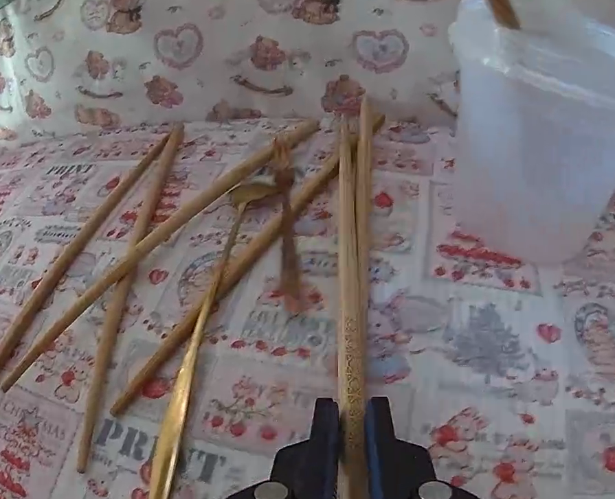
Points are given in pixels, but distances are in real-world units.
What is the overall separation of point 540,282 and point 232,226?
0.475ft

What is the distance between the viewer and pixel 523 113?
0.130 meters

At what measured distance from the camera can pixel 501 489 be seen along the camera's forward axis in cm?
10.9

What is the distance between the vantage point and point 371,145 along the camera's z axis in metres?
0.242

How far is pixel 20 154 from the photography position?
334 mm

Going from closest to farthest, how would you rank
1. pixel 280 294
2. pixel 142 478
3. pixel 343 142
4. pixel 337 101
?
pixel 142 478 < pixel 280 294 < pixel 343 142 < pixel 337 101

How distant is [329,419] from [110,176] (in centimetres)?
23.9

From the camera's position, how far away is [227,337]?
0.540ft

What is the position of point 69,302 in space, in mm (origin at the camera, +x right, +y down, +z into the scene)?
(-121, 23, 188)

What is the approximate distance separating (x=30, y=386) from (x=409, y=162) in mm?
233

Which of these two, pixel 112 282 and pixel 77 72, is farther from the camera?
pixel 77 72

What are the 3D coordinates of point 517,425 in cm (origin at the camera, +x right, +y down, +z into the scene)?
(7.2, 6.0, 12.4)

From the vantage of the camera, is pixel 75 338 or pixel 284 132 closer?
pixel 75 338

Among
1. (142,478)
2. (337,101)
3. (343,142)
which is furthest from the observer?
(337,101)

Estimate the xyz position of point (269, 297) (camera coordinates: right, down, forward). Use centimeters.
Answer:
(-1.6, 2.0, 17.7)

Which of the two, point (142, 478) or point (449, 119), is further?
point (449, 119)

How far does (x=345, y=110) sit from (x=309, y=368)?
19.2 cm

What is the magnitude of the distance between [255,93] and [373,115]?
0.270 ft

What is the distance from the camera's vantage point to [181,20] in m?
0.245

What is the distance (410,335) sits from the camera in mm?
157

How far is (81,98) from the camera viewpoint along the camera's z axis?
29.5cm

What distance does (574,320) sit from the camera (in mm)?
152

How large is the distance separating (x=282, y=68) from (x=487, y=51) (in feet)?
0.547
